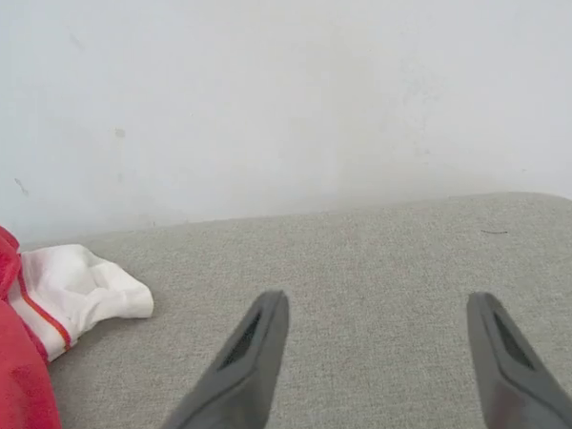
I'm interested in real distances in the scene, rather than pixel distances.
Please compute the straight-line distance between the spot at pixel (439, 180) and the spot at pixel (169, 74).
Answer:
~30 centimetres.
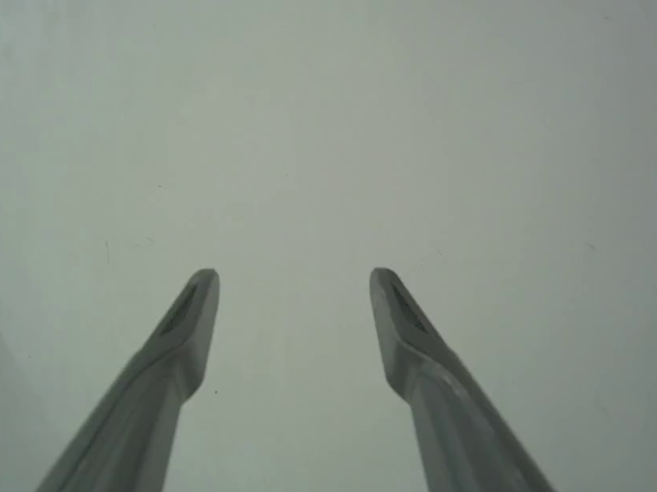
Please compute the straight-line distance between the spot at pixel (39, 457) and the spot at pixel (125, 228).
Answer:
~81 centimetres.
